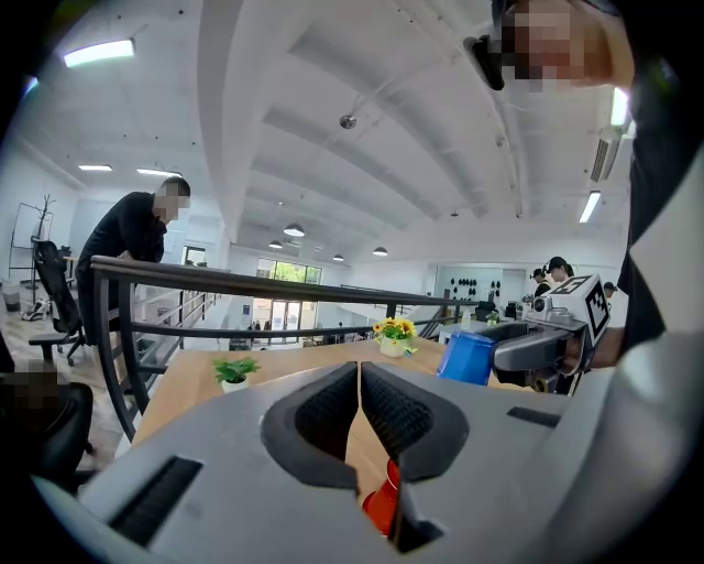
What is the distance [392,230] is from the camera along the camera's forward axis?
6.522 metres

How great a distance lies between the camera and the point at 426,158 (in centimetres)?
276.6

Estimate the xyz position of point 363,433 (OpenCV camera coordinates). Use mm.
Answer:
(15, 297, 258)

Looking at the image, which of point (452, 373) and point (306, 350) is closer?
point (452, 373)

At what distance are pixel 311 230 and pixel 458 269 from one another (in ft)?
18.927

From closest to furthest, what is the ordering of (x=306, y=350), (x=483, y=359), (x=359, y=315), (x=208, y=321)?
(x=483, y=359) < (x=306, y=350) < (x=208, y=321) < (x=359, y=315)

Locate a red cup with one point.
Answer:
(383, 501)

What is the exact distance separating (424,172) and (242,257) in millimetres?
6546

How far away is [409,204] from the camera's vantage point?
4.719 metres

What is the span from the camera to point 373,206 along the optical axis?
5127 millimetres

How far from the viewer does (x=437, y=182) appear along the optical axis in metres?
3.458

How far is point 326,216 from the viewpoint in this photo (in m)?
5.574

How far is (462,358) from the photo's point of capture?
0.139 metres

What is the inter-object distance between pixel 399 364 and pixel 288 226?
4033mm

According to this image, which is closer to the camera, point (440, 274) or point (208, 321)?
point (208, 321)

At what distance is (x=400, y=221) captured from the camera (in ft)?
19.647

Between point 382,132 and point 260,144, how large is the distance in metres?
2.434

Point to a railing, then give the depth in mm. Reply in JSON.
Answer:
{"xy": [219, 285], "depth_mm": 527}

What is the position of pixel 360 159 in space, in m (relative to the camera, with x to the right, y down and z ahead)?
(0.091, -2.647, 3.129)
